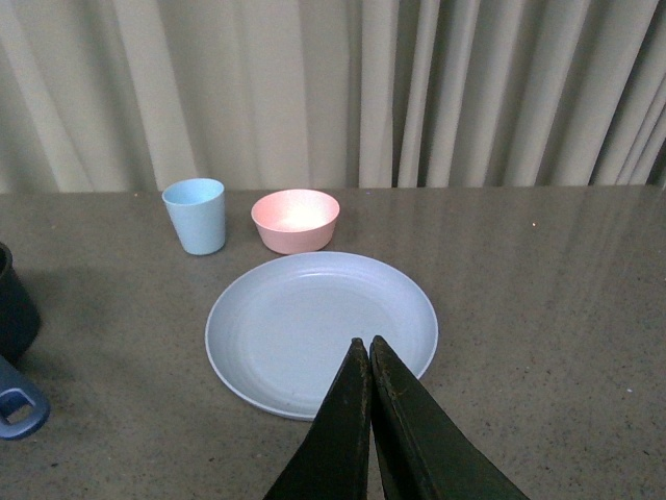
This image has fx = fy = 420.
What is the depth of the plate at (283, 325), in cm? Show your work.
Physical span ≈ 22.0 cm
Edges: (214, 370), (420, 289)
Span in pixels = √((420 − 214)² + (370 − 289)²) = 221 px
Distance = focal length × physical span / span in pixels = 420 × 22.0 / 221 = 41.8 cm
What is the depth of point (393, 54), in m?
0.590
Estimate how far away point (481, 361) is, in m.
0.395
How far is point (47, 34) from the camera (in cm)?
57.7
